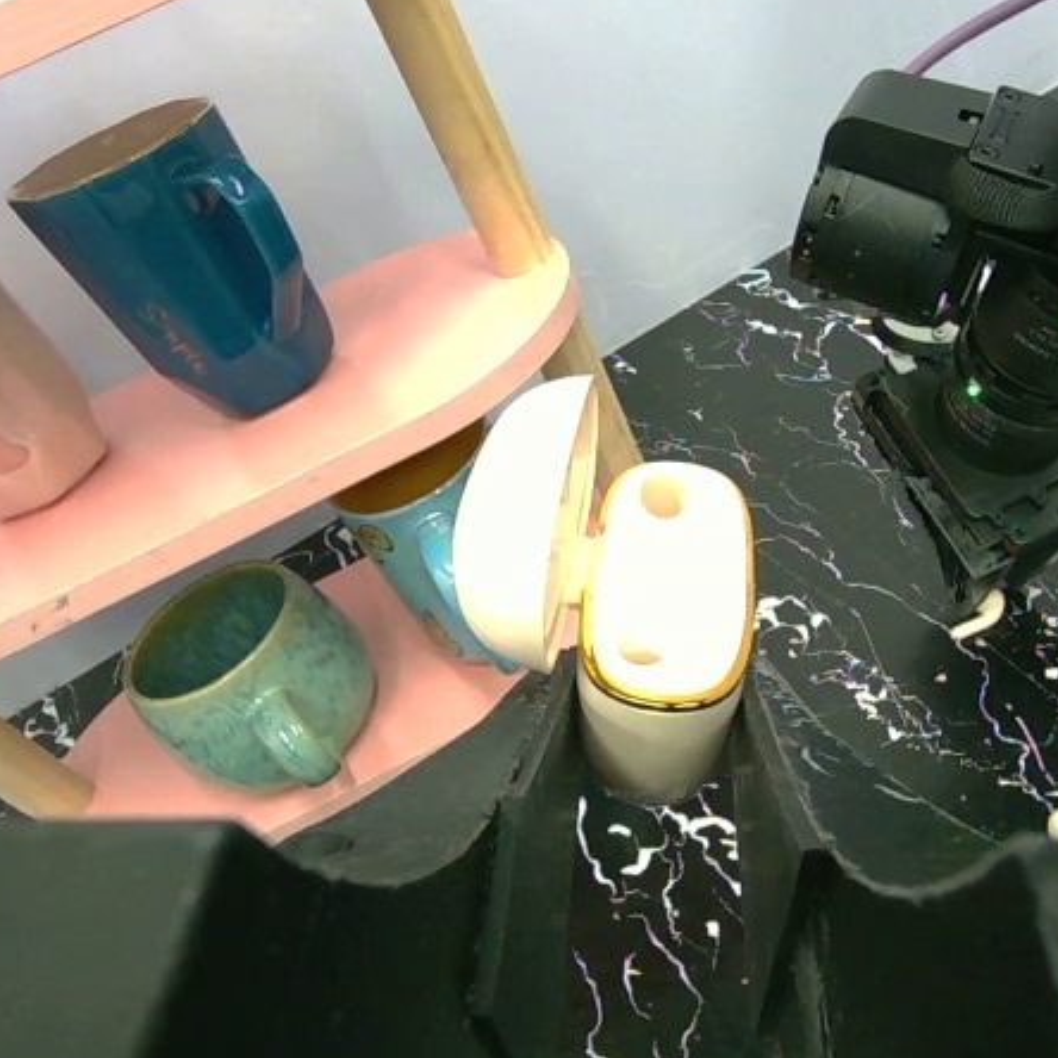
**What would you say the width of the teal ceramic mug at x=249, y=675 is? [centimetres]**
9.9

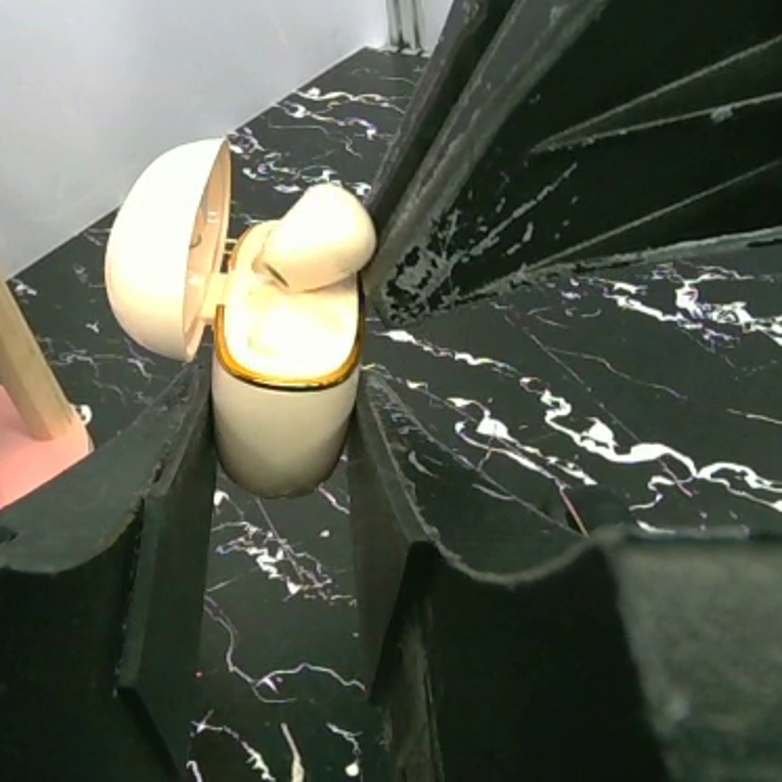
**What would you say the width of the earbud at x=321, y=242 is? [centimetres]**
1.7

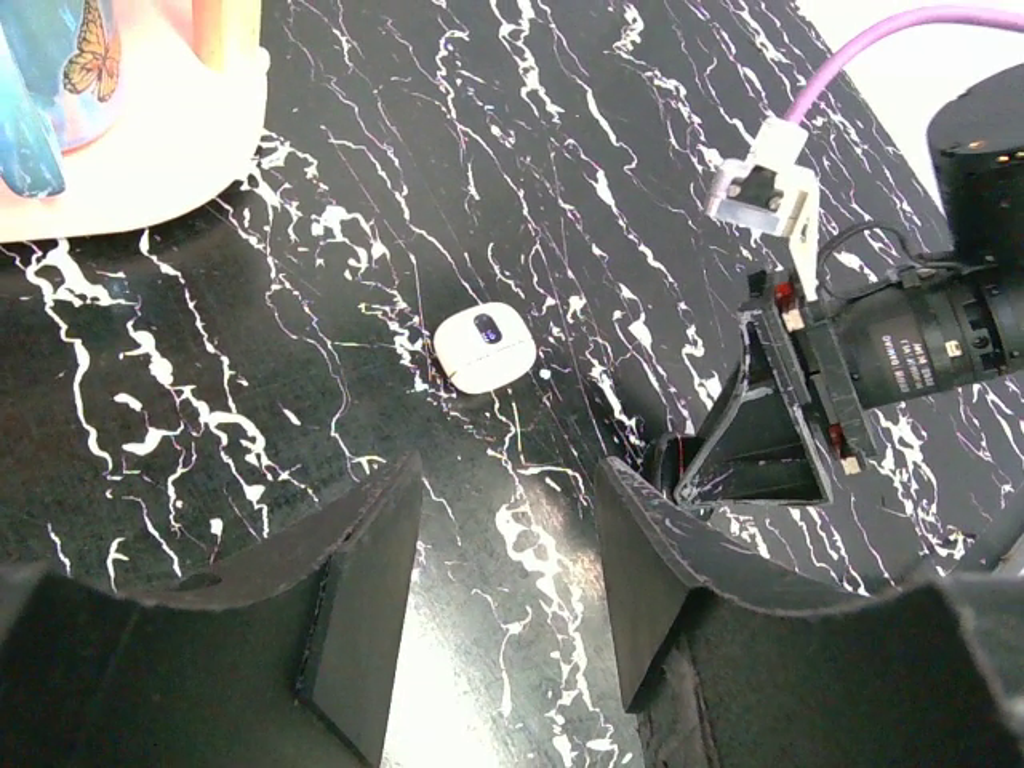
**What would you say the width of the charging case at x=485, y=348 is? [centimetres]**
5.3

